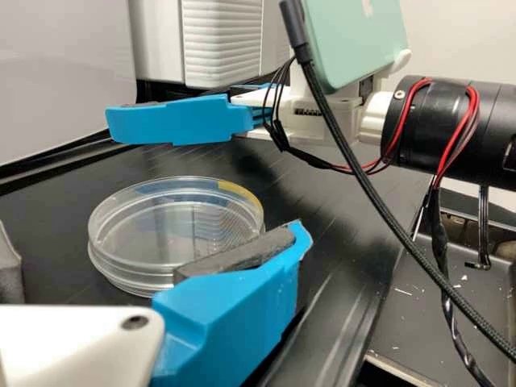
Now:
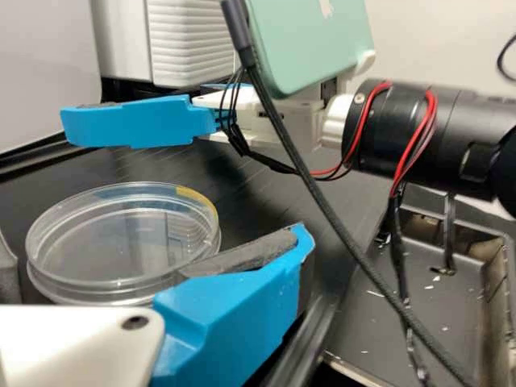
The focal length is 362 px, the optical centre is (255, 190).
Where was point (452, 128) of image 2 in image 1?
[495, 122]
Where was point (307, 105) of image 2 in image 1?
[346, 101]
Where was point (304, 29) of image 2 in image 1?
[349, 27]
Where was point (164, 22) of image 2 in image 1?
[198, 26]
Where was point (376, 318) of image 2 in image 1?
[407, 316]
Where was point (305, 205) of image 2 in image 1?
[340, 200]
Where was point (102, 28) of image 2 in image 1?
[138, 32]
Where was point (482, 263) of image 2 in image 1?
[510, 263]
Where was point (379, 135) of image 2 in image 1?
[420, 129]
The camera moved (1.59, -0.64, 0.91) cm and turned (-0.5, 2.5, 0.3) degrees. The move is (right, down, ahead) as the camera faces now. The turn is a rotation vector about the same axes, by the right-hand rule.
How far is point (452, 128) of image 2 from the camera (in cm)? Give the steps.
Same point in image 1: (495, 122)
Lens distortion: small
Without the rotation = (495, 122) rotated by (0.5, -2.5, -0.3) degrees = (473, 119)
Shift in x = 473 − 452 = 21 px
Pixels from centre = 473 − 255 = 218 px
Depth = (focal length × move right − pixels from centre × move ahead) ÷ shift = (362 × 1.59 − 218 × 0.91) ÷ 21 = (575.58 − 198.38) ÷ 21 = 377.2 ÷ 21 = 18.0 cm
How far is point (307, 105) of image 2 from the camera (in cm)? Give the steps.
Same point in image 1: (346, 101)
Lens distortion: small
Without the rotation = (346, 101) rotated by (0.5, -2.5, -0.3) degrees = (329, 98)
Shift in x = 329 − 307 = 22 px
Pixels from centre = 329 − 255 = 74 px
Depth = (focal length × move right − pixels from centre × move ahead) ÷ shift = (362 × 1.59 − 74 × 0.91) ÷ 22 = (575.58 − 67.34) ÷ 22 = 508.24 ÷ 22 = 23.1 cm
